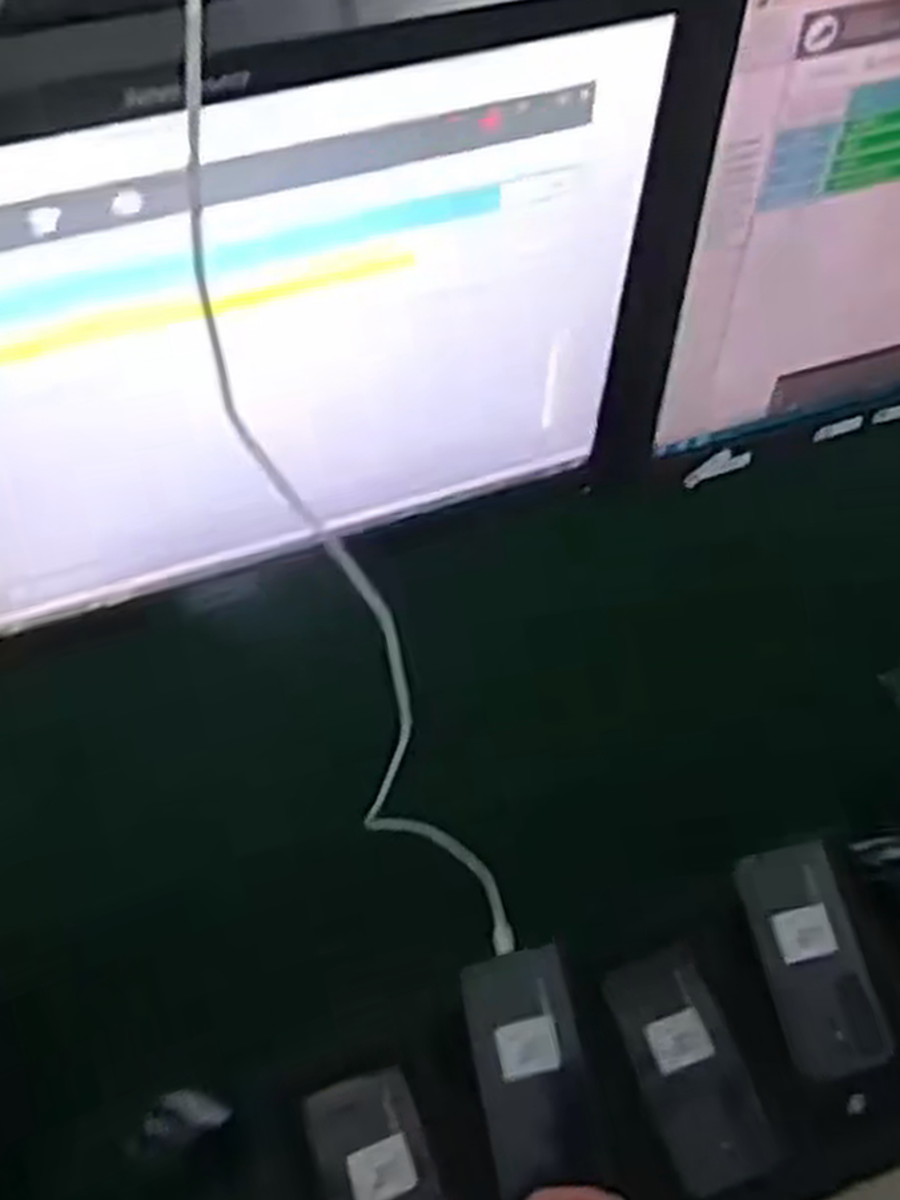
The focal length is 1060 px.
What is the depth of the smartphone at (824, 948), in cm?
79.2
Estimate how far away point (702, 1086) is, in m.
0.746
